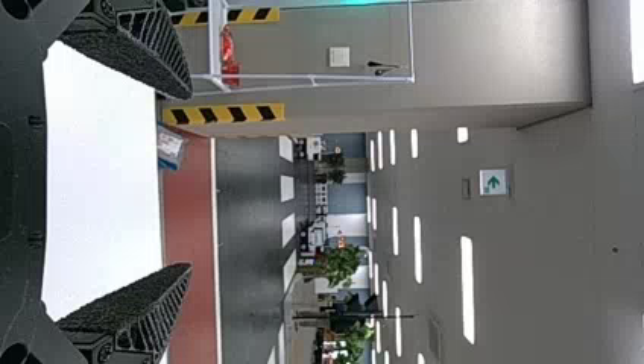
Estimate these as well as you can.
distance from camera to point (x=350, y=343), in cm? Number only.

972.4

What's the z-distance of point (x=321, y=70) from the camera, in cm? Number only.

208.5

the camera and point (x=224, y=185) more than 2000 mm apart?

Yep.

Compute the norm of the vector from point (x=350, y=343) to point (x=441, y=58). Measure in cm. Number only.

951.6

